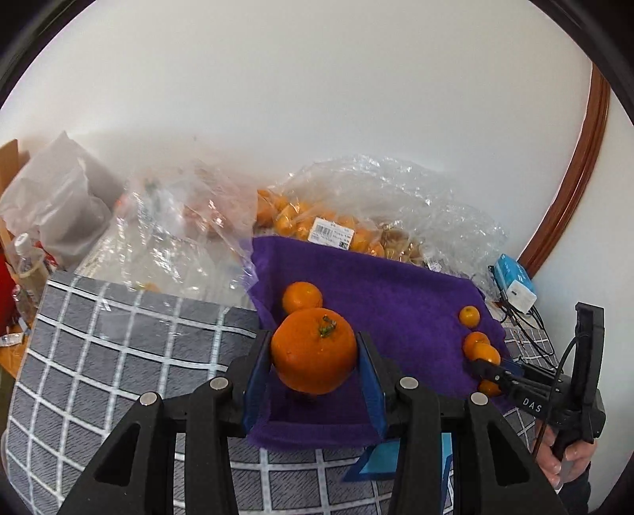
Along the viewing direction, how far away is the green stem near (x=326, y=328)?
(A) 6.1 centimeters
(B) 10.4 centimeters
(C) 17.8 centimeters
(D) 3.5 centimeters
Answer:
(B) 10.4 centimeters
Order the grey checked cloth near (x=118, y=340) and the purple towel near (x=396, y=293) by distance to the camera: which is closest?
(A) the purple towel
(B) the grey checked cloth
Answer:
(B) the grey checked cloth
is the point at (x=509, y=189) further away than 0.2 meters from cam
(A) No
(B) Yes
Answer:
(B) Yes
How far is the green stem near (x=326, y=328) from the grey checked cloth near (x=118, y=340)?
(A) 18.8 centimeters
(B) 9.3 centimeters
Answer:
(A) 18.8 centimeters
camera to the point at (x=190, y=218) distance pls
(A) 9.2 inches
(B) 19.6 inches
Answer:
(A) 9.2 inches
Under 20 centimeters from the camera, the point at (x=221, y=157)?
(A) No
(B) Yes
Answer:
(A) No
